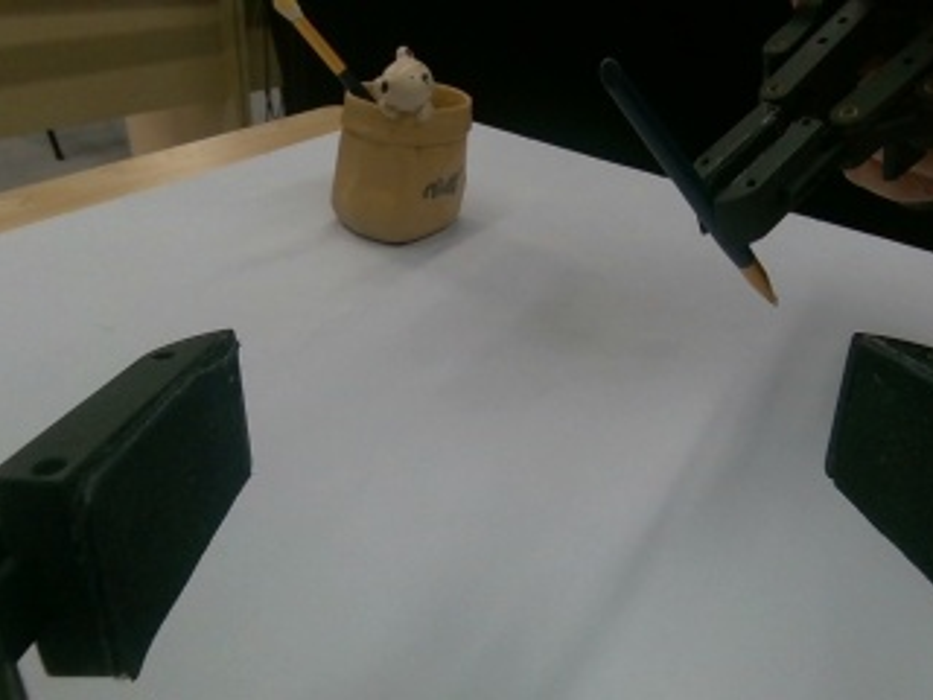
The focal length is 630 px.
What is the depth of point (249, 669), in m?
0.169
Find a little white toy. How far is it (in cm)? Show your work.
Pixel: (406, 80)
Edges: (403, 48), (403, 112)
Size in the image = 112 − 48 = 64 px
Actual size ≈ 3.3 cm
Distance = focal length × actual size ÷ size in the image = 630 × 3.3 ÷ 64 = 32.5 cm
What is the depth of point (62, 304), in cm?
29.2
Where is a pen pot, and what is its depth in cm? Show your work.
Pixel: (400, 164)
Edges: (393, 243), (405, 115)
Size in the image = √((405 − 393)² + (243 − 115)²) = 129 px
Actual size ≈ 7.1 cm
Distance = focal length × actual size ÷ size in the image = 630 × 7.1 ÷ 129 = 34.7 cm
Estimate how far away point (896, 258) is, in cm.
43.2
